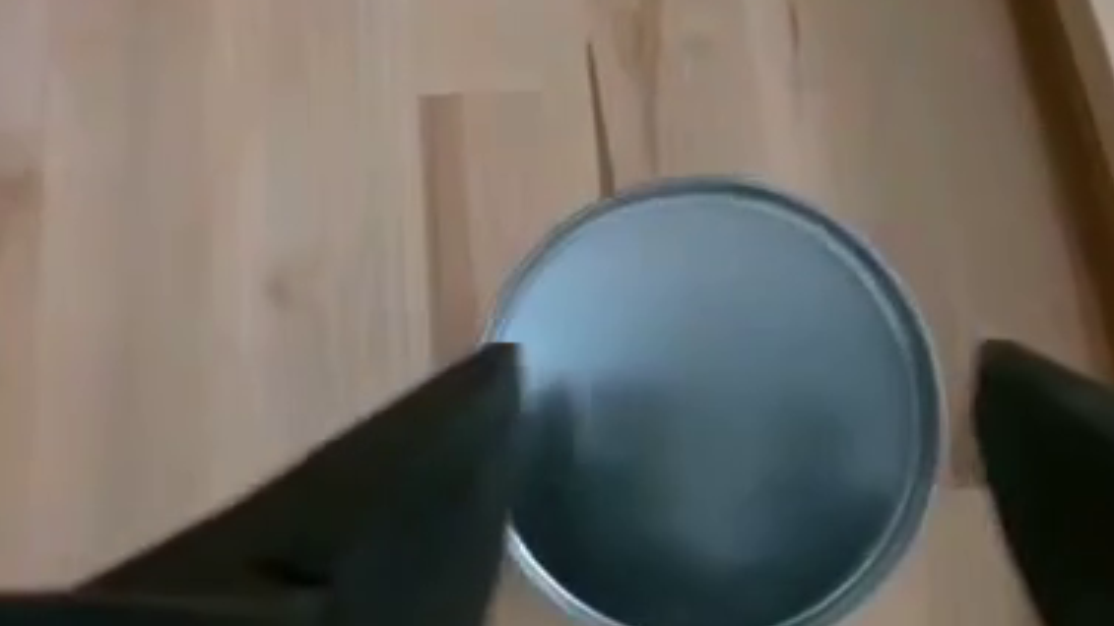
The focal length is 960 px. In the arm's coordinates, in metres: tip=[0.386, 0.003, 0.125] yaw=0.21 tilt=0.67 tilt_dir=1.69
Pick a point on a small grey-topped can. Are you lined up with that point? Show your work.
Small grey-topped can: pixel (728, 438)
Going straight down, the gripper lands at: (734, 430)
Offset right in the image ≈ 0.000 m
Offset up in the image ≈ -0.001 m
Image right, in the arm's axes = (cos(yaw), sin(yaw)) = (cos(0.21), sin(0.21)) = (0.978, 0.208)
Image up, in the arm's axes = (-sin(yaw), cos(yaw)) = (-0.208, 0.978)
Move = offset right × image right + offset up × image up = 0.000 × (0.978, 0.208) + (-0.001) × (-0.208, 0.978) = (0.000, -0.001) m
New position = tip + move = (0.386, 0.003) + (0.000, -0.001) = (0.386, 0.002) m
Distance to move = √(0.000² + (-0.001)²) = 0.001 m
Lined up (within 0.02 m)? 0.001 < 0.02, so yes
